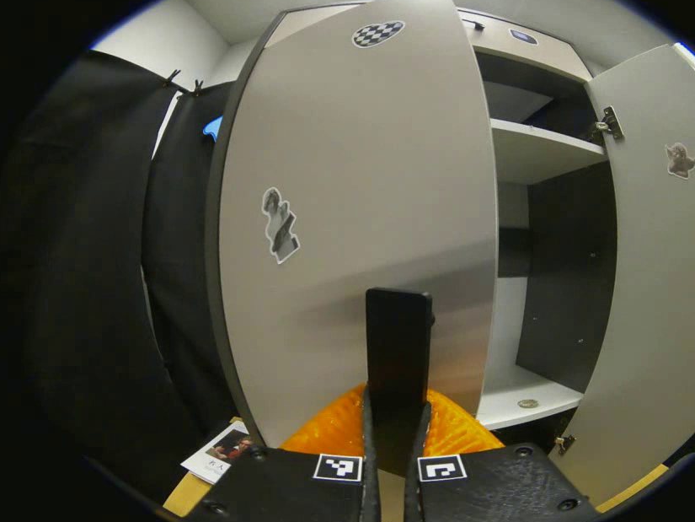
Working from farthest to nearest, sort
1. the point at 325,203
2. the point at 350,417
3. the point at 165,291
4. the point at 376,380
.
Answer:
the point at 165,291
the point at 325,203
the point at 376,380
the point at 350,417

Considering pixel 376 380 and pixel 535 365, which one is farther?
pixel 535 365

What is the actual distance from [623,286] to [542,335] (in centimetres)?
23.3

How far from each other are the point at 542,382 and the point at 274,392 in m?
0.437

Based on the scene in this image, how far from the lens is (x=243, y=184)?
22.5 cm

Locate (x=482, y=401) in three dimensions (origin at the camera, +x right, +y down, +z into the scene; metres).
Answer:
(0.199, 0.250, 0.325)

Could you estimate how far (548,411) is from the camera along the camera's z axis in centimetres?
23.8

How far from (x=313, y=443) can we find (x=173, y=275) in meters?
0.774

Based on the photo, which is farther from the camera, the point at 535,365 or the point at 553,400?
the point at 535,365

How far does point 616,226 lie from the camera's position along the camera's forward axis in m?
0.209

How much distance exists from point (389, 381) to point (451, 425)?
0.041 m

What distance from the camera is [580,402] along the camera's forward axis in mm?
226

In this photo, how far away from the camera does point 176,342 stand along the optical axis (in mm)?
681

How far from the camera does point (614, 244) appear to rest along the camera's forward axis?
21.4cm

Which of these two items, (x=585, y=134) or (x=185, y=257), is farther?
(x=185, y=257)

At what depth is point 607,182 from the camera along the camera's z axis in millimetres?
214

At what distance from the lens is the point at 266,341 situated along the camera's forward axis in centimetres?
23.0

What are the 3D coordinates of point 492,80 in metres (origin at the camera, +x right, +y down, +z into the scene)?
(0.210, -0.336, 0.291)

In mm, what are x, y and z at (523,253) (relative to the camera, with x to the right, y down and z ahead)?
(350, -21, 456)

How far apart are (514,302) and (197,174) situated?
902 millimetres

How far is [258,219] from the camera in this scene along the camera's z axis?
225mm

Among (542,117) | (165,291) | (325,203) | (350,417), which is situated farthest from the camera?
(165,291)

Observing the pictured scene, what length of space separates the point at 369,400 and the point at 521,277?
0.488 metres
